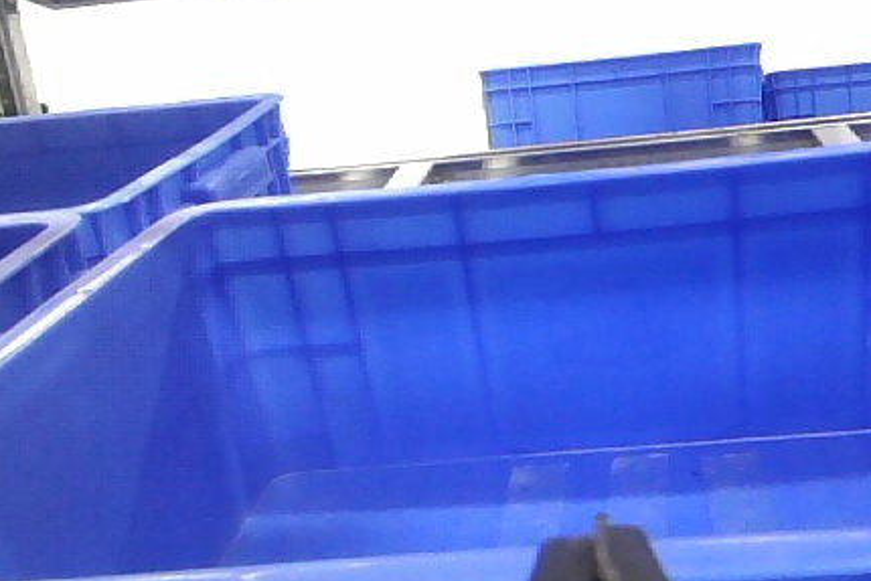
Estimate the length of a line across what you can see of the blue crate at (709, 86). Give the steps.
True size ≈ 41.2 cm
Opposite edges: (487, 110), (759, 82)
Apparent size = √((759 - 487)² + (110 - 82)²) = 273 px
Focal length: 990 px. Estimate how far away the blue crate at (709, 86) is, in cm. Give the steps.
Depth = focal length × true size / apparent size = 990 × 41.2 / 273 = 149.4 cm
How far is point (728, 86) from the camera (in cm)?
149.9
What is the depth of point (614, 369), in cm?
53.5
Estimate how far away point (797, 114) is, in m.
1.845
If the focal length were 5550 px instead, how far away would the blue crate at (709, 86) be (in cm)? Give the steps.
Depth = focal length × true size / apparent size = 5550 × 41.2 / 273 = 837.6 cm
